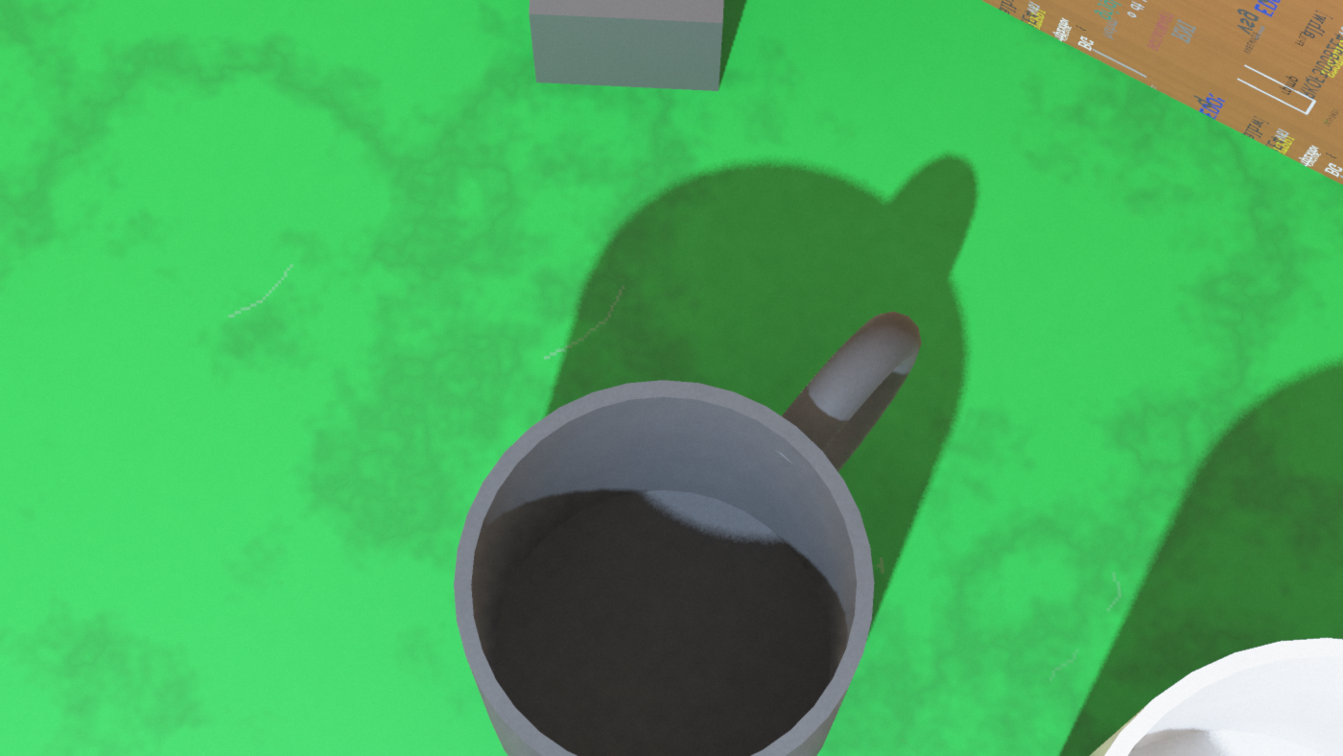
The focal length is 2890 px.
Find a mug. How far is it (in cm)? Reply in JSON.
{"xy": [678, 565], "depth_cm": 57.2}
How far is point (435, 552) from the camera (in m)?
0.577
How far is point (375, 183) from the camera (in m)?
0.596
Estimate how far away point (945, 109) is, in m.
0.601
